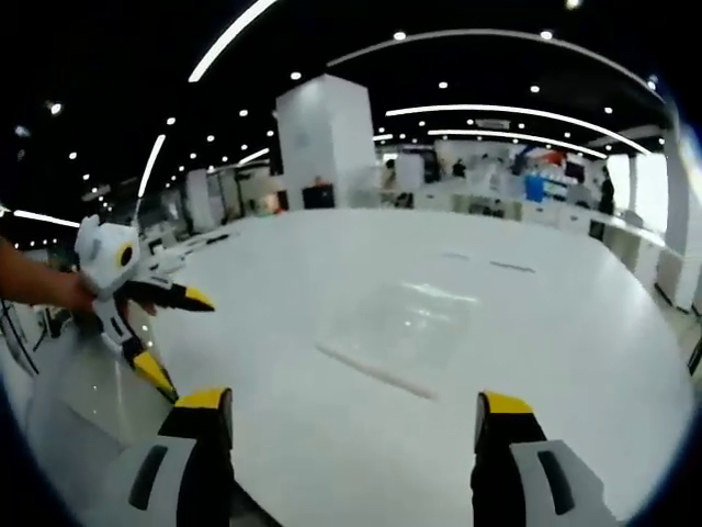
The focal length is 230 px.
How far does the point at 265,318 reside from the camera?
0.365 m

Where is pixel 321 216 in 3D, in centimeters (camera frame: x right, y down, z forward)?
(-16.0, -34.3, 121.2)

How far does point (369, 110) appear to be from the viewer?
8.398 feet

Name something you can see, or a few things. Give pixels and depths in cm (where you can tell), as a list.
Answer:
- table [548,362]
- bag [400,329]: 31.0 cm

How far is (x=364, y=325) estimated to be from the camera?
0.330 metres

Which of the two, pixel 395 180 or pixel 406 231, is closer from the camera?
pixel 406 231

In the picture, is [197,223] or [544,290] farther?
[197,223]

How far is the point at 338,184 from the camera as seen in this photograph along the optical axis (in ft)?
8.034

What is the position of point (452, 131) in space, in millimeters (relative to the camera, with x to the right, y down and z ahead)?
(2224, -3304, 4012)

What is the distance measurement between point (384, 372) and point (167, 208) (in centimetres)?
543.1

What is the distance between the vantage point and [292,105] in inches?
89.89

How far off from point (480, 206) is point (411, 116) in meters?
2.604

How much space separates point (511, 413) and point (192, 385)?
327 mm

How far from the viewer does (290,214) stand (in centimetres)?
146.5

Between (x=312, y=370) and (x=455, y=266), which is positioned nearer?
(x=312, y=370)

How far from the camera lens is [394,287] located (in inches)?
16.71

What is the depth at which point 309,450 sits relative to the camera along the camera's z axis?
16.3cm

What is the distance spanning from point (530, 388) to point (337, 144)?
2719mm
